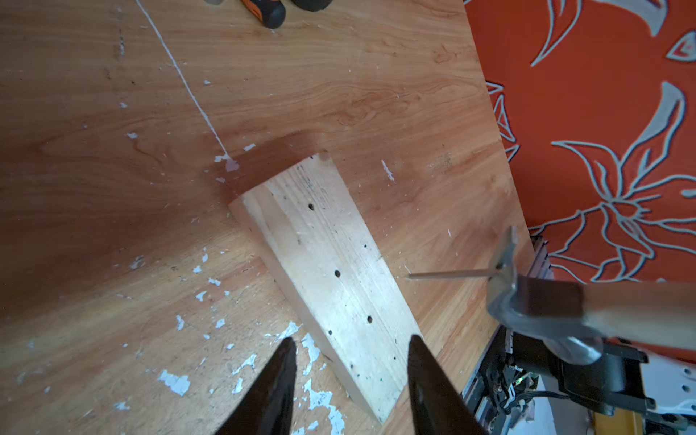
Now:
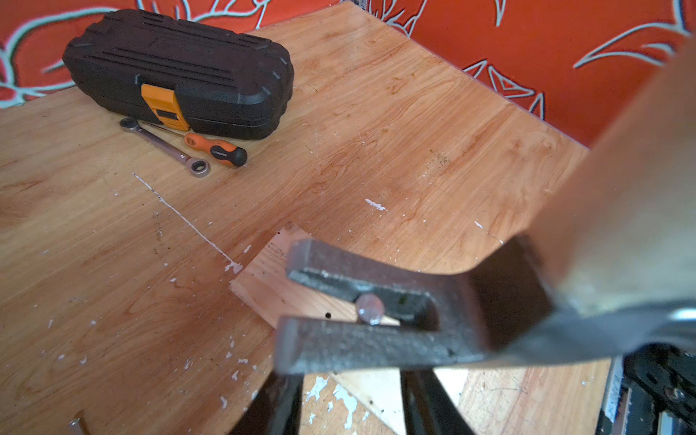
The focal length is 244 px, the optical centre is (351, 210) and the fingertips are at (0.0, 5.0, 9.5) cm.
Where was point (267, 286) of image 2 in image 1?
[285, 216]
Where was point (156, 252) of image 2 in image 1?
[108, 76]
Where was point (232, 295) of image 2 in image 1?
[229, 203]
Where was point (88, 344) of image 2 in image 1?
out of view
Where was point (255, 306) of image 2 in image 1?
[267, 234]
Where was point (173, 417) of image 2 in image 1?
[102, 324]
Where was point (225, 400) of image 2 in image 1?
[182, 320]
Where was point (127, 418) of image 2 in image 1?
[20, 309]
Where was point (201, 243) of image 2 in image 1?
[187, 104]
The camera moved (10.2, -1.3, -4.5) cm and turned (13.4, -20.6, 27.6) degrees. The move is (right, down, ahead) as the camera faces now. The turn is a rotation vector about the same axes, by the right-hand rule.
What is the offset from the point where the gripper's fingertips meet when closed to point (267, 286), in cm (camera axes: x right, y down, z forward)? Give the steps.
Same point in image 1: (285, 216)
Lens distortion: small
Corrected for the turn = (285, 216) rotated by (-13.4, 20.6, -27.6) degrees = (395, 282)
Parallax in x = 395 - 267 = 128 px
Pixels from centre = 395 - 351 = 44 px
Depth = (focal length · move right - pixels from centre · move ahead) / parallax = (244 · 10.2 - 44 · (-4.5)) / 128 = (2488.8 - (-198)) / 128 = 2686.8 / 128 = 21.0 cm
Right of the camera ≈ -7.3 cm
Down from the camera ≈ 6.1 cm
Offset = (right, down, depth) - fingertips = (-7.3, 6.1, 21.0) - (0.0, 5.0, 9.5) = (-7.3, 1.1, 11.5) cm
Between the fingers? no
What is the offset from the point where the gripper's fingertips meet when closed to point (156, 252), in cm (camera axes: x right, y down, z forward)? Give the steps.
Same point in image 1: (108, 76)
Lens distortion: small
Corrected for the turn = (108, 76) rotated by (-13.4, 20.6, -27.6) degrees = (233, 237)
Parallax in x = 233 - 156 = 77 px
Pixels from centre = 233 - 351 = -118 px
Depth = (focal length · move right - pixels from centre · move ahead) / parallax = (244 · 10.2 - (-118) · (-4.5)) / 77 = (2488.8 - 531) / 77 = 1957.8 / 77 = 25.4 cm
Right of the camera ≈ -20.5 cm
Down from the camera ≈ 4.1 cm
Offset = (right, down, depth) - fingertips = (-20.5, 4.1, 25.4) - (0.0, 5.0, 9.5) = (-20.5, -0.9, 15.9) cm
Between the fingers? no
